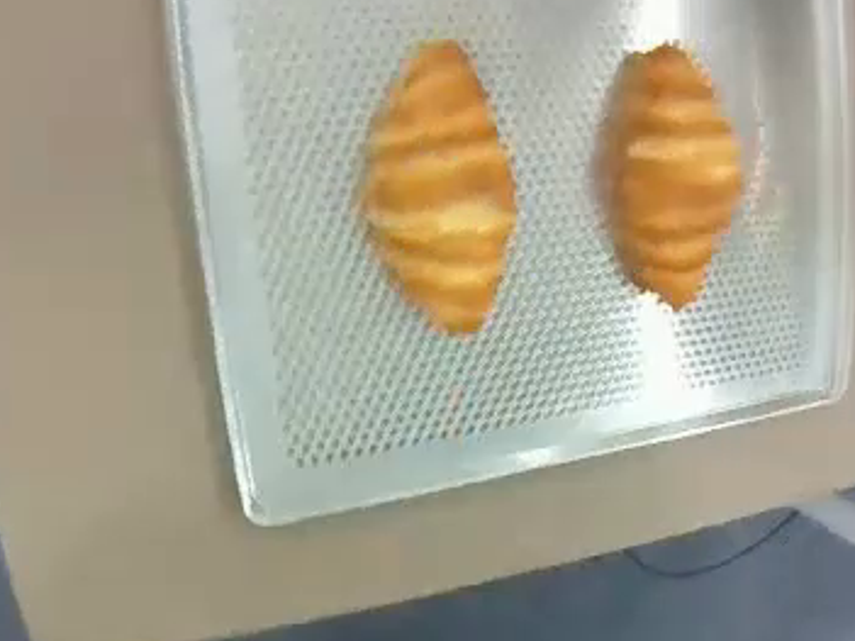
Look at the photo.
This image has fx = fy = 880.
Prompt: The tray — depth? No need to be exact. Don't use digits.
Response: Seventeen inches

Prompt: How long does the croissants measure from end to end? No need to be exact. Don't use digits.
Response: Six inches

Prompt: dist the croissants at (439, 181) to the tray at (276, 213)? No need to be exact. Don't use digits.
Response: Three inches

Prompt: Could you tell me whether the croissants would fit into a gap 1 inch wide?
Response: No

